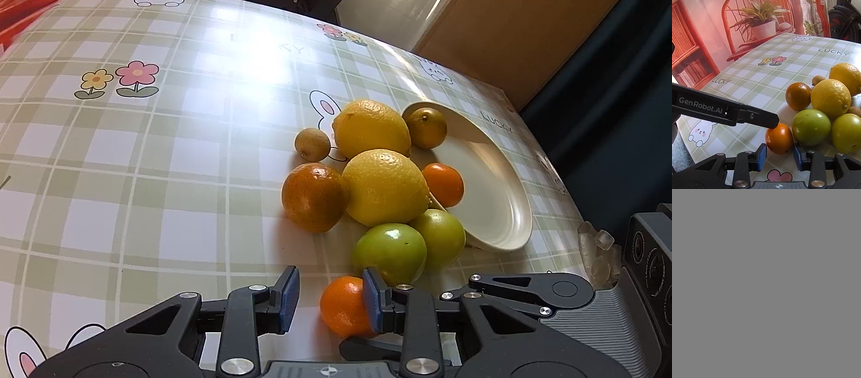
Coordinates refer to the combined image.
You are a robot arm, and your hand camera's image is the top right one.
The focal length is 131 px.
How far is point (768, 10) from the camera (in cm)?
52.0
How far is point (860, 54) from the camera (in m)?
0.284
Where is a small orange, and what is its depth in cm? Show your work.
Position in the image: (779, 138)
Edges: (773, 128), (787, 152)
Apparent size = sqrt((787 - 773)^2 + (152 - 128)^2) = 28 px
Real size: about 3.1 cm
Distance = focal length * real size / apparent size = 131 * 3.1 / 28 = 14.5 cm
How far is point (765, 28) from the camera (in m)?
0.573
